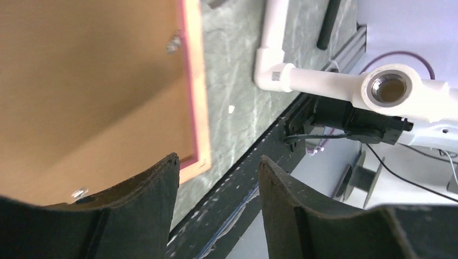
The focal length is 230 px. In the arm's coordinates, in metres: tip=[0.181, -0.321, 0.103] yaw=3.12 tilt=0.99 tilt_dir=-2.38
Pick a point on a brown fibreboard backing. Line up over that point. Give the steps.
Brown fibreboard backing: pixel (96, 102)
Where the gripper would land: (152, 133)
Error right in the picture ≈ -0.043 m
Error up in the picture ≈ 0.031 m
Picture right, in the arm's axes = (cos(yaw), sin(yaw)) = (cos(3.12), sin(3.12)) = (-1.000, 0.022)
Picture up, in the arm's axes = (-sin(yaw), cos(yaw)) = (-0.022, -1.000)
Move = error right * picture right + error up * picture up = -0.043 * (-1.000, 0.022) + 0.031 * (-0.022, -1.000) = (0.042, -0.032) m
Goal = tip + move = (0.181, -0.321) + (0.042, -0.032) = (0.223, -0.353) m
Length of the move = sqrt(0.042^2 + (-0.032)^2) = 0.053 m
Already lined up (within 0.02 m)? 0.053 >= 0.02, so no
